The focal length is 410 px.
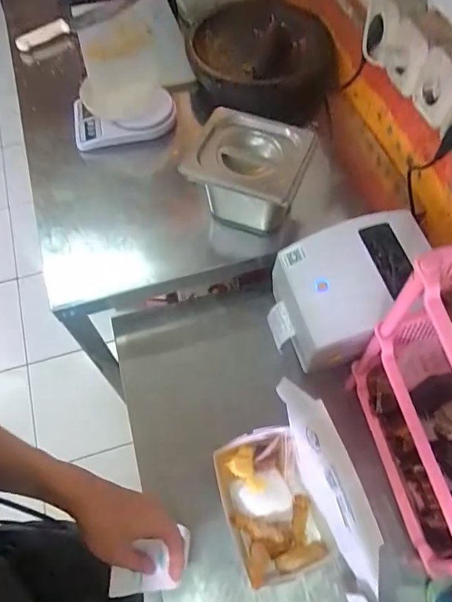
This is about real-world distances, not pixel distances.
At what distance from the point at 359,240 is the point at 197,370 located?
34.6 cm

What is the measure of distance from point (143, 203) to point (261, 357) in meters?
0.366

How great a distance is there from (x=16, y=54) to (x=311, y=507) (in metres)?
1.226

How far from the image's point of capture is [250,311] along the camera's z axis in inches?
30.39

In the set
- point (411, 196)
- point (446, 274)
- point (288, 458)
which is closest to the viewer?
point (446, 274)

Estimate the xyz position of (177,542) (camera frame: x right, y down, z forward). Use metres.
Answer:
(-0.055, 0.275, 0.440)

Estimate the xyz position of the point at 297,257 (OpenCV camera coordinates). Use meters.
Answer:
(0.108, -0.062, 0.641)

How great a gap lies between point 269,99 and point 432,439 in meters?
0.803

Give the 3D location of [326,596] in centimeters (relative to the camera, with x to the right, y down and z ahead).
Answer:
(14.1, 41.4, 53.3)

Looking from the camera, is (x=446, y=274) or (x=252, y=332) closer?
(x=446, y=274)

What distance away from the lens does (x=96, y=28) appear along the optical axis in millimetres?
1097

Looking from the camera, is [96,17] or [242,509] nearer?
[242,509]

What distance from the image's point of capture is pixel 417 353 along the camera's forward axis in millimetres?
542

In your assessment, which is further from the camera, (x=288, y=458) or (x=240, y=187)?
(x=240, y=187)

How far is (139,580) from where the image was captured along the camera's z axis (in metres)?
0.420

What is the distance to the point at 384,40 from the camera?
2.218 feet

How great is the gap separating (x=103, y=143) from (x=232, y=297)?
16.18 inches

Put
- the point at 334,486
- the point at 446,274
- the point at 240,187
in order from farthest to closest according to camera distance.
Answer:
1. the point at 240,187
2. the point at 334,486
3. the point at 446,274

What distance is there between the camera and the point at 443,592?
0.529 metres

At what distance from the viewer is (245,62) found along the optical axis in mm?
945

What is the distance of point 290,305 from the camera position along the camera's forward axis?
69.5 cm

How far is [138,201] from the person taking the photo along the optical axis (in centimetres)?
81.8

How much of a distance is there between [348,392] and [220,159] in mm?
443
